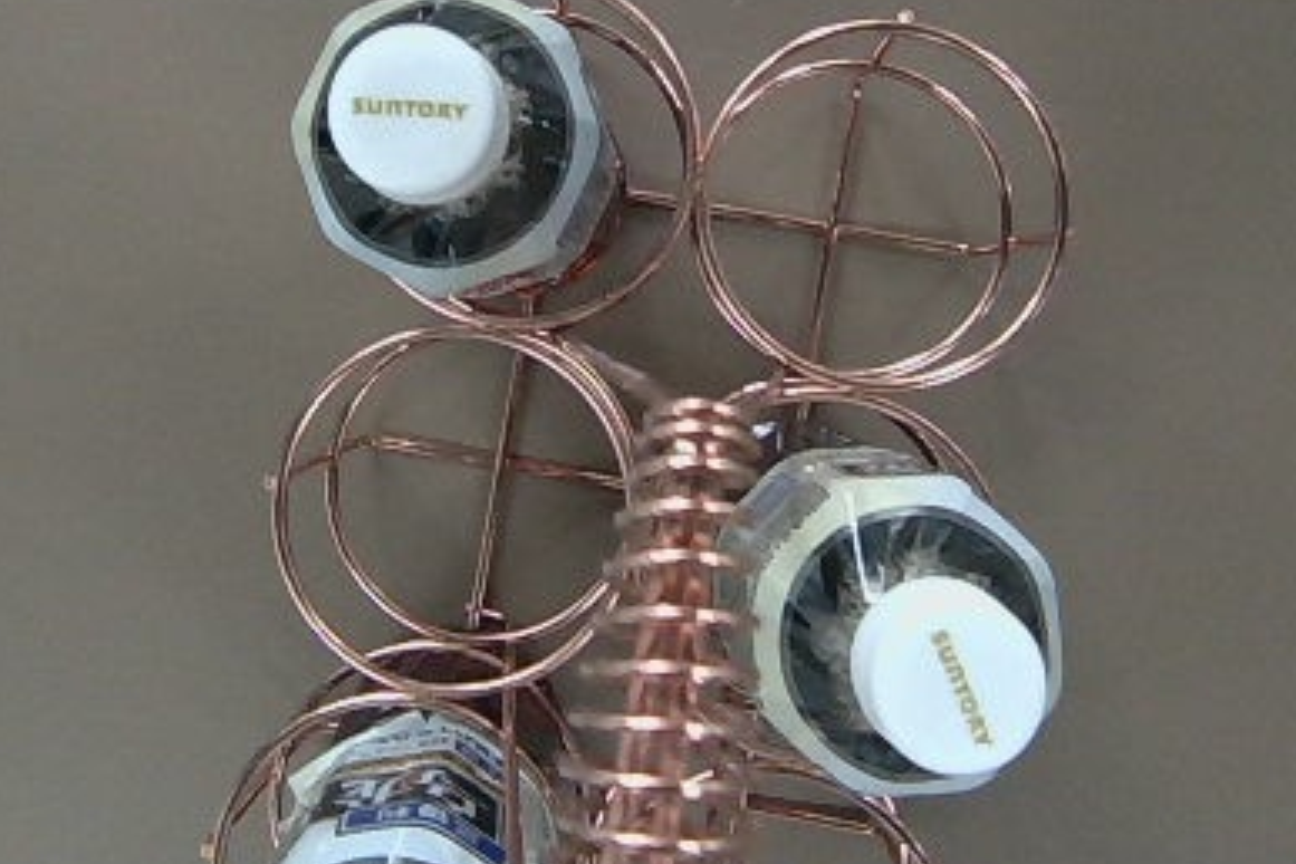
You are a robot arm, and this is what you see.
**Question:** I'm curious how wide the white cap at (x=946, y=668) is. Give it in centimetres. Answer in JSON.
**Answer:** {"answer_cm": 3}

